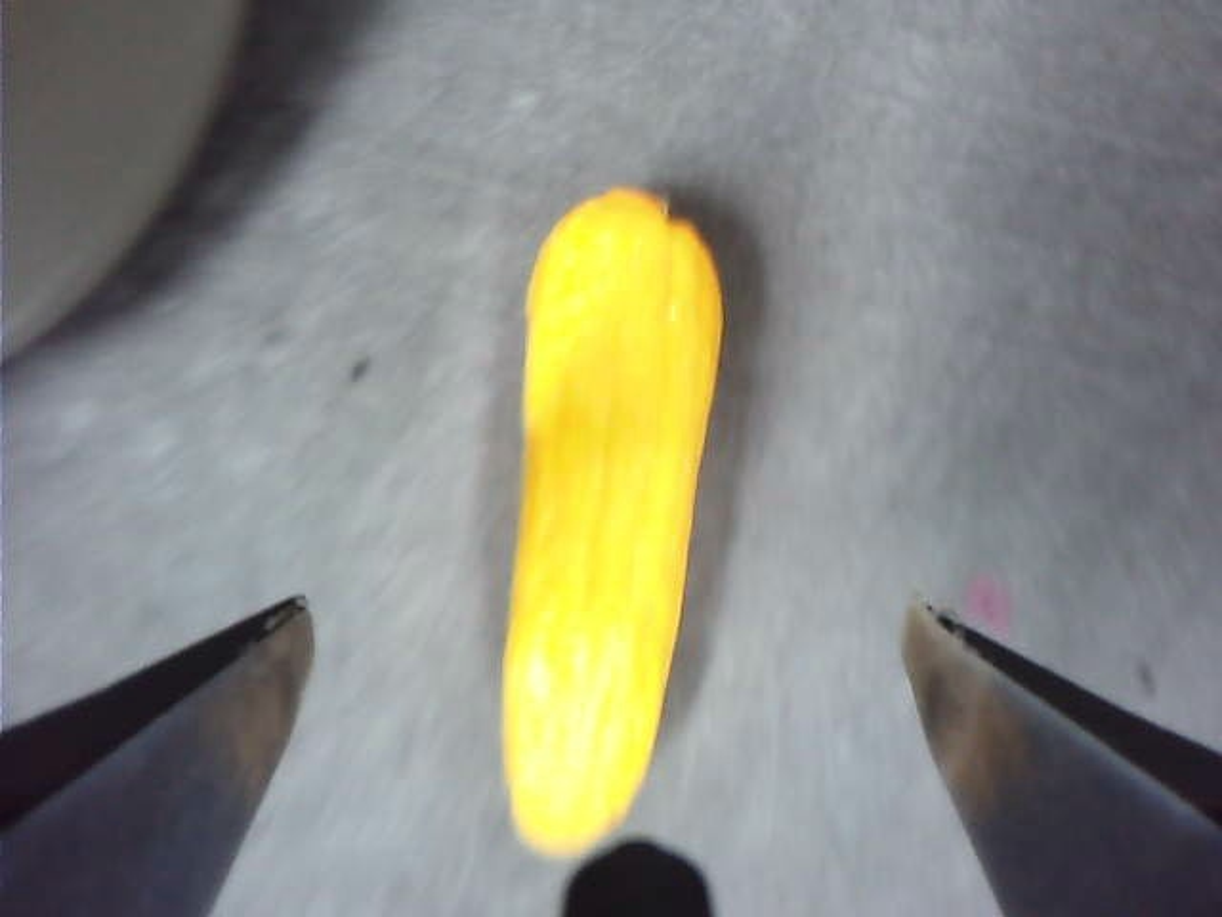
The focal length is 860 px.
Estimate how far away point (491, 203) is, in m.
0.213
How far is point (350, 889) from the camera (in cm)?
21.1
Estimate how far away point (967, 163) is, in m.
0.201
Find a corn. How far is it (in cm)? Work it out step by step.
Pixel: (604, 507)
Opposite edges: (590, 847), (632, 191)
Apparent span = sqrt((632 - 590)^2 + (847 - 191)^2) = 657 px
Real span ≈ 13.7 cm
Depth = focal length * real span / apparent span = 860 * 13.7 / 657 = 17.9 cm
